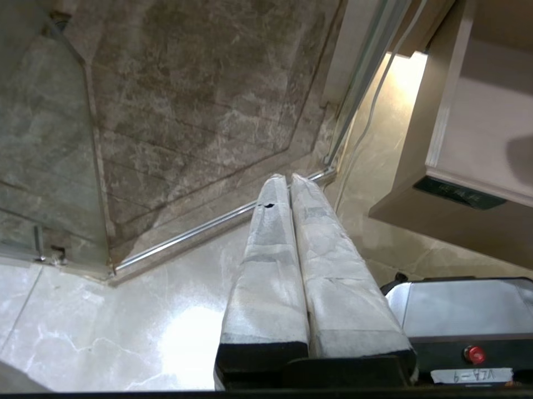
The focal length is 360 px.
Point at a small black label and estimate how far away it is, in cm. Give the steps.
Position in the image: (481, 201)
Opposite edges: (419, 181), (495, 206)
Span in pixels = sqrt((495 - 419)**2 + (206 - 181)**2) = 80 px
True span ~ 9.2 cm
Depth = focal length * true span / span in pixels = 360 * 9.2 / 80 = 41.4 cm
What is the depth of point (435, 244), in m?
0.791
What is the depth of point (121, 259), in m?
0.742
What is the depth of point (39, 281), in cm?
76.6
